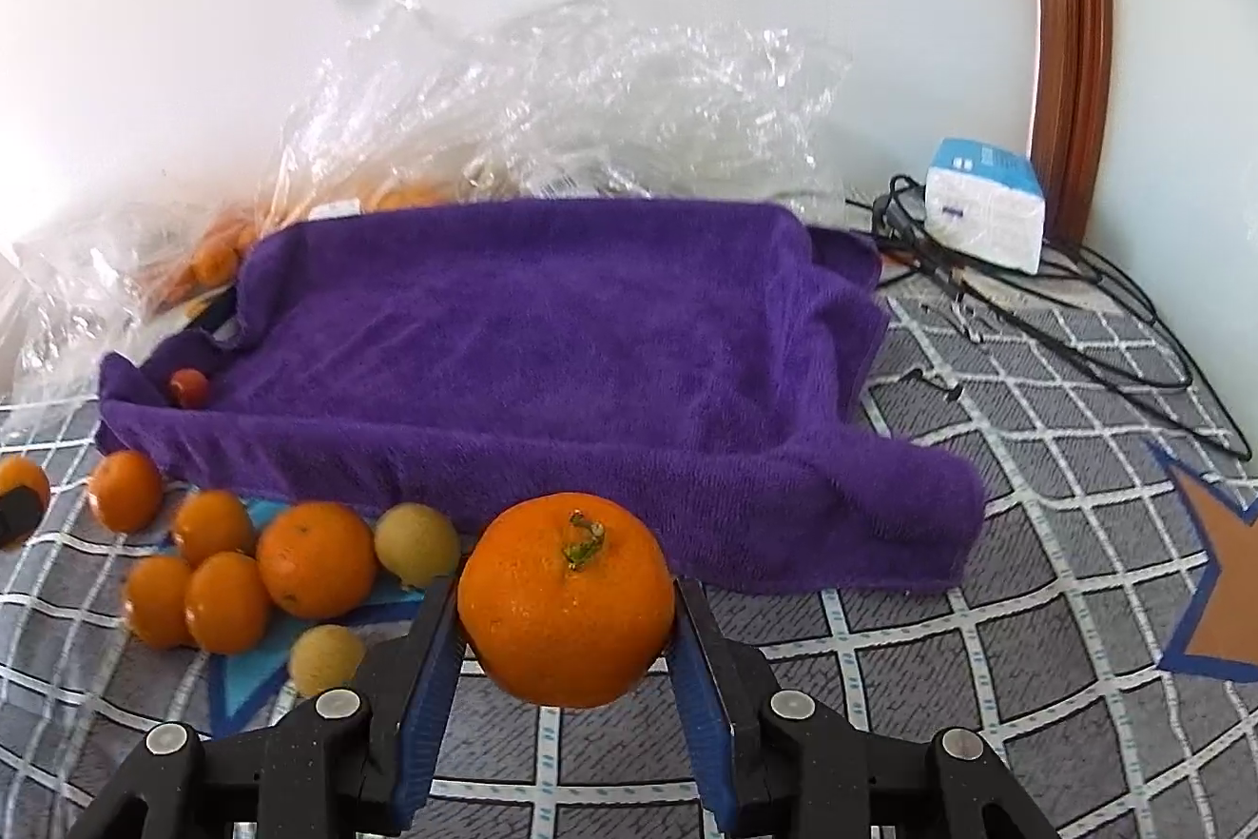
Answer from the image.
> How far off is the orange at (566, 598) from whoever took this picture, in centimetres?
9.6 cm.
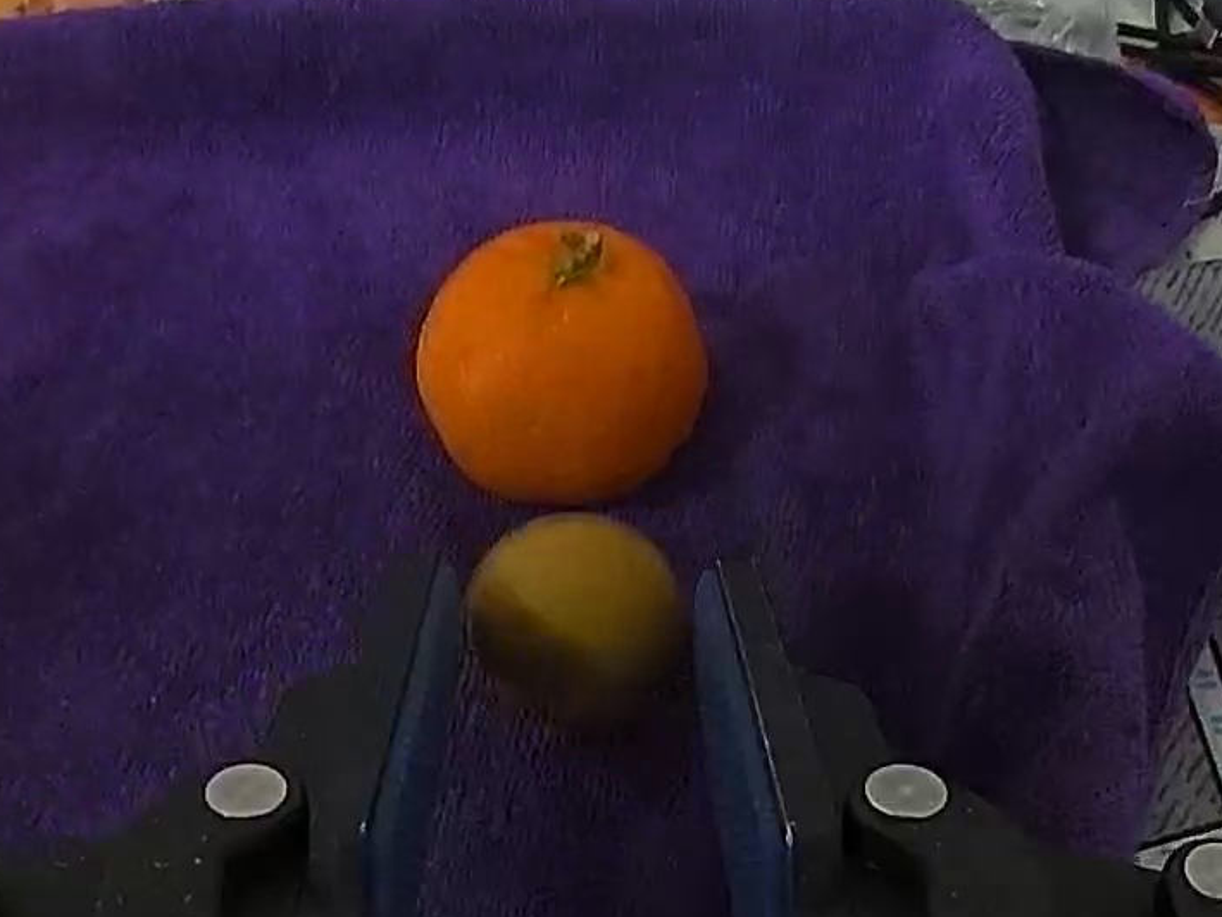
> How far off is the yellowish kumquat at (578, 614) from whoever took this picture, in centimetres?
11.1 cm.
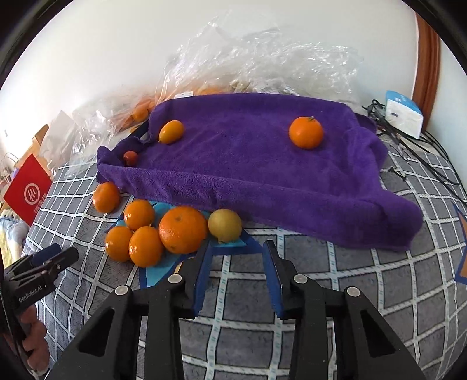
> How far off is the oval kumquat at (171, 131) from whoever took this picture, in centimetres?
23.4 cm.
